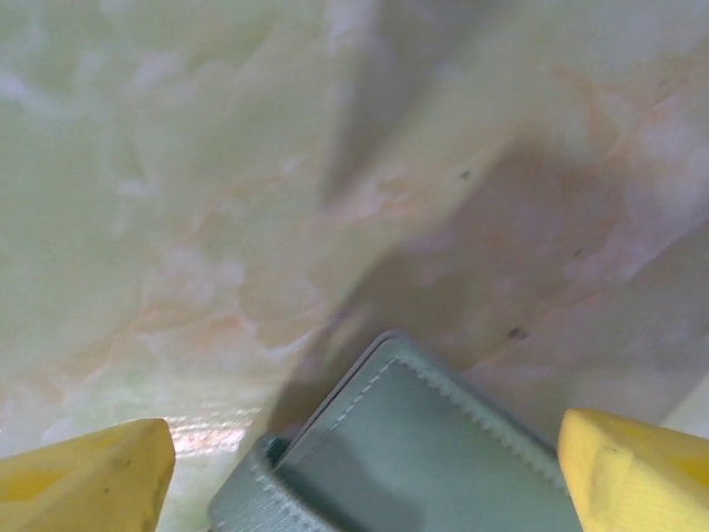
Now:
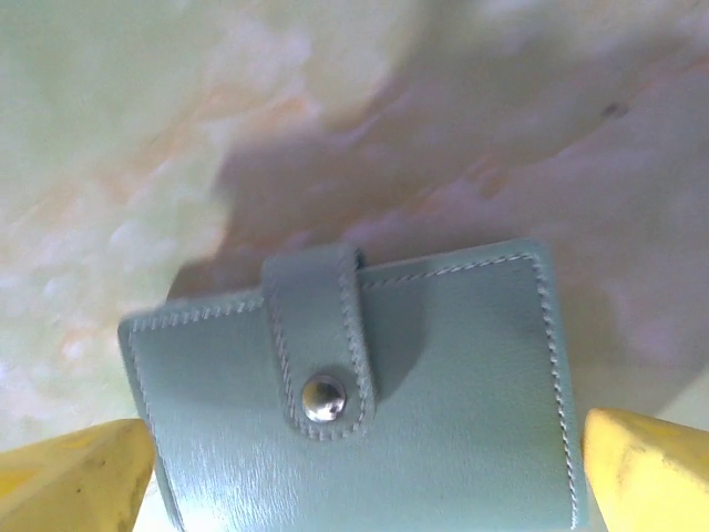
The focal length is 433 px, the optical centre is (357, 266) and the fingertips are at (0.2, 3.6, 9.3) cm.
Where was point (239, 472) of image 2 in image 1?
out of view
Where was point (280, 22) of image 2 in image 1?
[215, 252]
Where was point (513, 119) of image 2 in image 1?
[433, 338]
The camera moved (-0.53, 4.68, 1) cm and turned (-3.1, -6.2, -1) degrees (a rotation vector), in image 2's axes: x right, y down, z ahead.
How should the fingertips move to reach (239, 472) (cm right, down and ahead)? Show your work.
Same point in image 1: out of view, so can't triangulate
Estimated depth ≈ 10.6 cm
Right of the camera = (x - centre x) * depth / focal length = (239 - 357) * 10.6 / 433 = -2.9 cm
Down from the camera = (y - centre y) * depth / focal length = (472 - 266) * 10.6 / 433 = 5.0 cm
Offset = (right, down, depth) - fingertips = (-2.9, 5.0, 10.6) - (0.2, 3.6, 9.3) = (-3.1, 1.4, 1.3) cm
Between the fingers? maybe
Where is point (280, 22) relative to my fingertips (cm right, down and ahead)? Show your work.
Same point in image 1: (215, 252)
Lens distortion: small
Without the rotation = (215, 252) rotated by (3.1, 6.2, 1) degrees = (265, 227)
Parallax in y = 227 - 22 = 205 px
Pixels from centre = 227 - 266 = -39 px
Depth = (focal length * move down - pixels from centre * move ahead) / parallax = (433 * 4.68 - (-39) * 1) / 205 = (2026.44 - (-39)) / 205 = 2065.44 / 205 = 10.1 cm
Right of the camera = (x - centre x) * depth / focal length = (280 - 357) * 10.1 / 433 = -1.8 cm
Down from the camera = (y - centre y) * depth / focal length = (22 - 266) * 10.1 / 433 = -5.7 cm
Offset = (right, down, depth) - fingertips = (-1.8, -5.7, 10.1) - (0.2, 3.6, 9.3) = (-2.0, -9.3, 0.8) cm
Between the fingers? no
